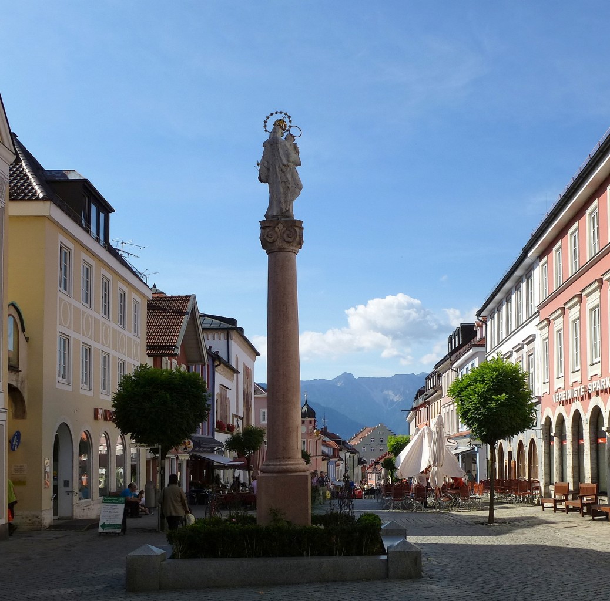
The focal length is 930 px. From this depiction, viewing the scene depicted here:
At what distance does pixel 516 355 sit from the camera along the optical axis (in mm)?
46094

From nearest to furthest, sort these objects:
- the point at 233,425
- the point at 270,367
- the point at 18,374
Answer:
1. the point at 270,367
2. the point at 18,374
3. the point at 233,425

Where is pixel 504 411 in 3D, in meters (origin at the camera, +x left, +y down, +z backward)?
(-5.98, 3.34, -27.75)

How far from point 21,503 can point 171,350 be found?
638 inches

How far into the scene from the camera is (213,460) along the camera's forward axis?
146ft

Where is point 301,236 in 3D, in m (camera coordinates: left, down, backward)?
(0.05, -1.06, -15.35)

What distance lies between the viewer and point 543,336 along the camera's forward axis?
39062mm

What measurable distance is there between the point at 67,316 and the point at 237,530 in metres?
16.5

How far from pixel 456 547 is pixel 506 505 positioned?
17.5m

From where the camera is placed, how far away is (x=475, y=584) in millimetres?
12820

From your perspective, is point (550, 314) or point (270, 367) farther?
point (550, 314)

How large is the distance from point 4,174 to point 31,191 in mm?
2850

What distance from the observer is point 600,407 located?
29.0m

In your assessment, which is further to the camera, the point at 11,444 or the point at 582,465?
the point at 582,465

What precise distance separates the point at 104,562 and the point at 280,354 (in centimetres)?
567

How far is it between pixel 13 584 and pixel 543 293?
1161 inches

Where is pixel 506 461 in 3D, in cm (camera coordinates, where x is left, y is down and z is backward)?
(-1065, 851, -4888)

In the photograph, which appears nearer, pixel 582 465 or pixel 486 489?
pixel 582 465

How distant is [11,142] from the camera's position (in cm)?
2392

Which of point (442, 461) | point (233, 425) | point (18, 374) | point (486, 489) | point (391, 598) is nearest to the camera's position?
point (391, 598)

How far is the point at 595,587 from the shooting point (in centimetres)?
1238

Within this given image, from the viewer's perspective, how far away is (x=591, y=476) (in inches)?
1198

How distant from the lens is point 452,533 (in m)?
22.2
